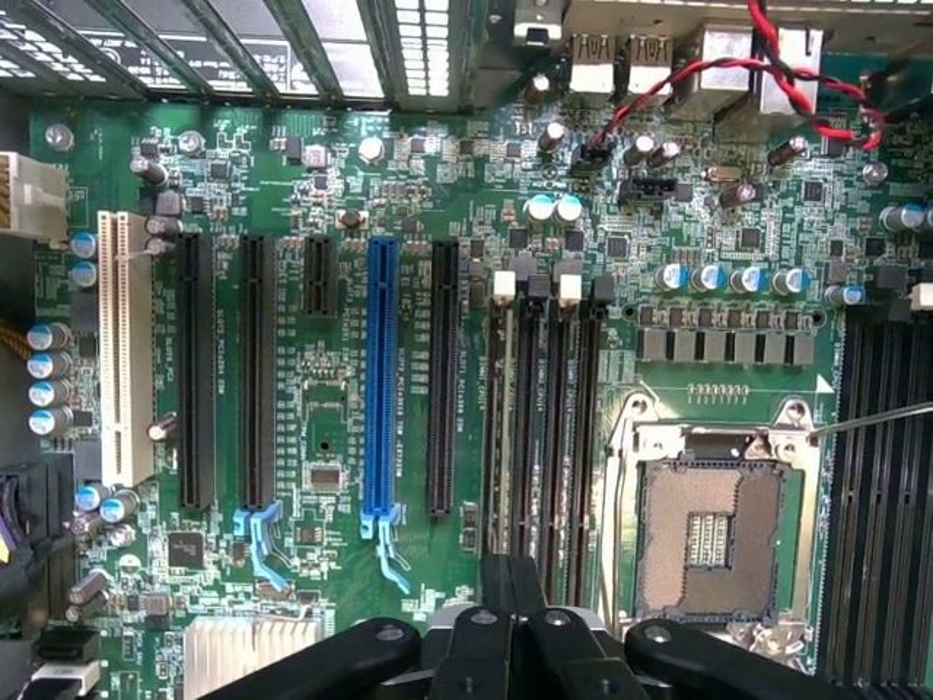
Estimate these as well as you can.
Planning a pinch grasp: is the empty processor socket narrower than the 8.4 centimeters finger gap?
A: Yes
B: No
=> A
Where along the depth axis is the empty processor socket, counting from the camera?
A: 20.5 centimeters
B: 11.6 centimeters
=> A
